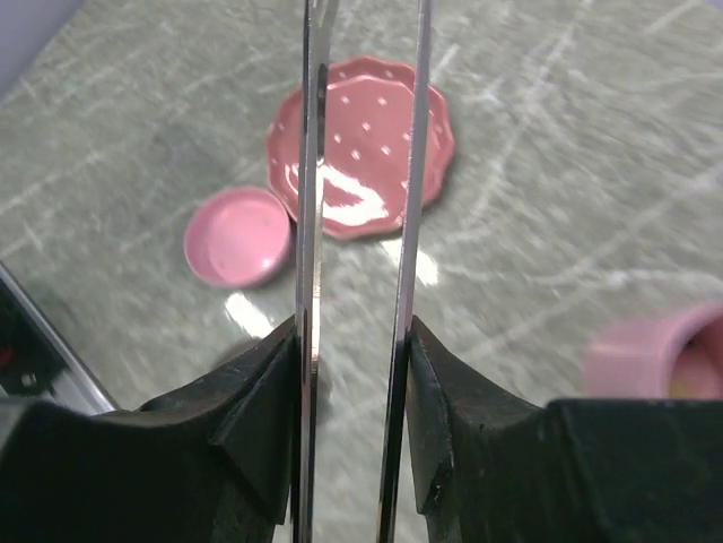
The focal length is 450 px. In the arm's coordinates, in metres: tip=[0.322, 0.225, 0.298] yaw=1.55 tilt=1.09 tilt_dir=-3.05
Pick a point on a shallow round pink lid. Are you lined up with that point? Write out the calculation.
Shallow round pink lid: pixel (237, 242)
Where the gripper would land if it went straight down: (431, 348)
Offset right in the image ≈ -0.200 m
Offset up in the image ≈ 0.111 m
Image right, in the arm's axes = (cos(yaw), sin(yaw)) = (cos(1.55), sin(1.55)) = (0.021, 1.000)
Image up, in the arm's axes = (-sin(yaw), cos(yaw)) = (-1.000, 0.021)
Move = offset right × image right + offset up × image up = -0.200 × (0.021, 1.000) + 0.111 × (-1.000, 0.021) = (-0.115, -0.198) m
New position = tip + move = (0.322, 0.225) + (-0.115, -0.198) = (0.207, 0.027) m
Length of the move = √((-0.115)² + (-0.198)²) = 0.229 m
Lined up (within 0.02 m)? 0.229 ≥ 0.02, so no
